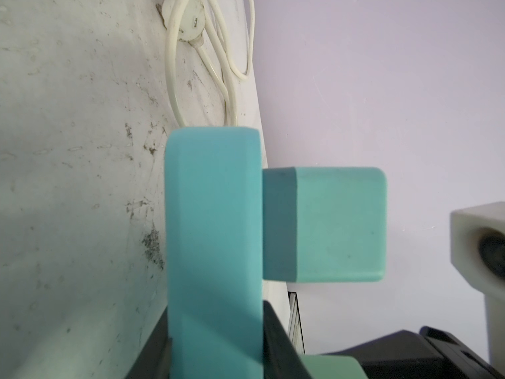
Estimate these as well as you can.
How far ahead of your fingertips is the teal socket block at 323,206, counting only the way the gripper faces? 7 mm.
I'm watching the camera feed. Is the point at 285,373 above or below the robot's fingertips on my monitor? Below.
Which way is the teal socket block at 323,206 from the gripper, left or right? Right.
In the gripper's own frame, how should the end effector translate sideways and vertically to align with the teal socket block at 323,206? Right 38 mm, then up 46 mm.
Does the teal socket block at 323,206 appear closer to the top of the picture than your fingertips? Yes.
